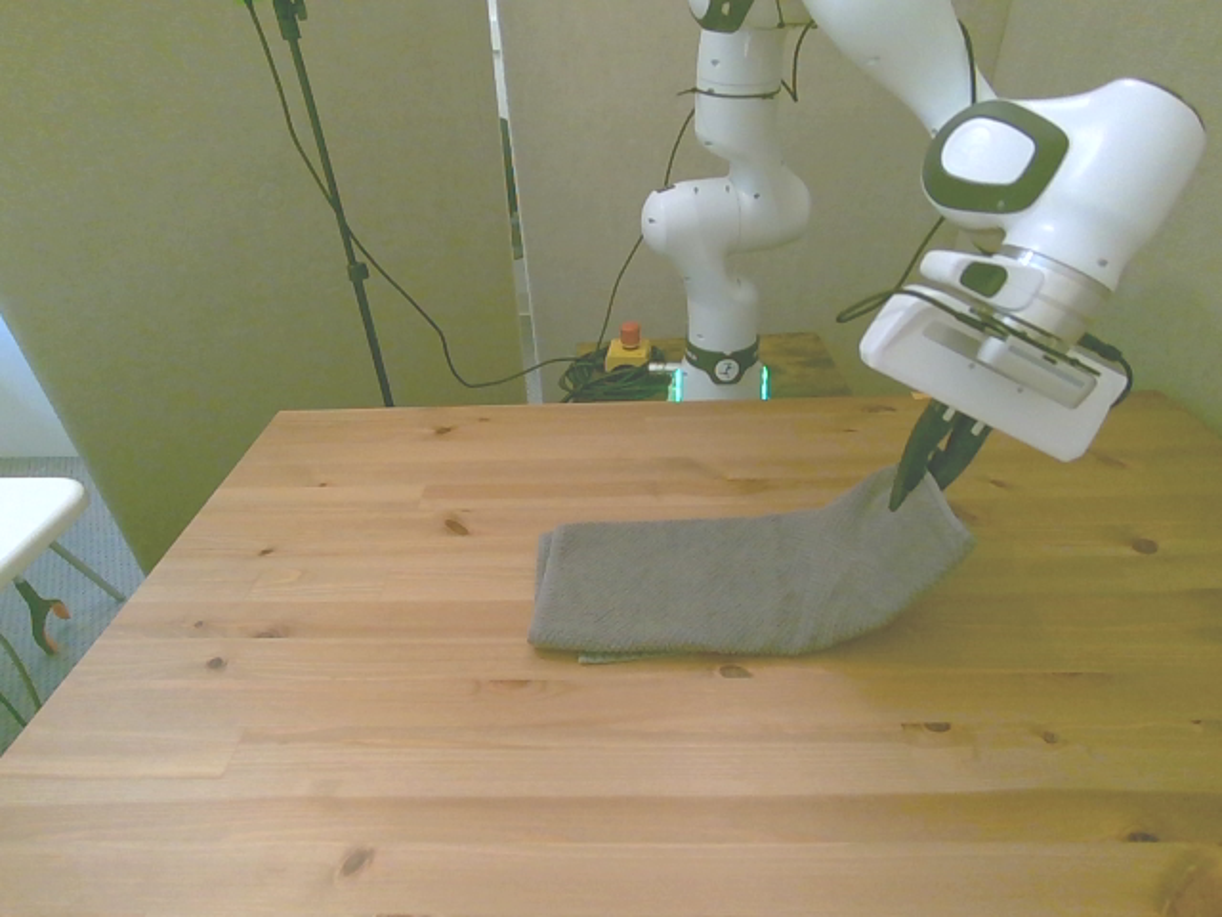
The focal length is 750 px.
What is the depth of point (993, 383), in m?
0.586
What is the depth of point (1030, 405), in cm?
58.9
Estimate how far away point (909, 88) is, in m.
0.715
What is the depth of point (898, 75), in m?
0.708
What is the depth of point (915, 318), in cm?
57.3
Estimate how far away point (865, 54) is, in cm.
69.8
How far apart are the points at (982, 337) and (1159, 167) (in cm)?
15.1
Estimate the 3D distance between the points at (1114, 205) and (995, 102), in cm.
12.0
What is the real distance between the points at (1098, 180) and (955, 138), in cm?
10.9
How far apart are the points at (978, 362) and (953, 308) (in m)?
0.049
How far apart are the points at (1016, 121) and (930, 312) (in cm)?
14.6
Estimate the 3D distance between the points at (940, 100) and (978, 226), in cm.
17.8
